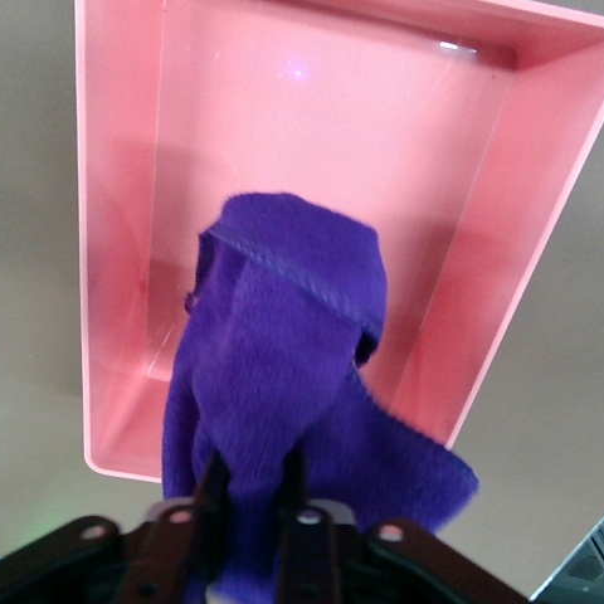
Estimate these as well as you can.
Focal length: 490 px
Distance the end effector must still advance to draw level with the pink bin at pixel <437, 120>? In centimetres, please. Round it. The pink bin at pixel <437, 120> is 17 cm ahead.
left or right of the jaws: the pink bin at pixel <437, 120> Right for the pink bin at pixel <437, 120>.
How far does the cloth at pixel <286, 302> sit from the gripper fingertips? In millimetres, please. Looks like 62 mm.
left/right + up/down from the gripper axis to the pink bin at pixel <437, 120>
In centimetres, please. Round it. The alignment correction needed for the pink bin at pixel <437, 120> in the end effector's frame is 11 cm right and 16 cm up.
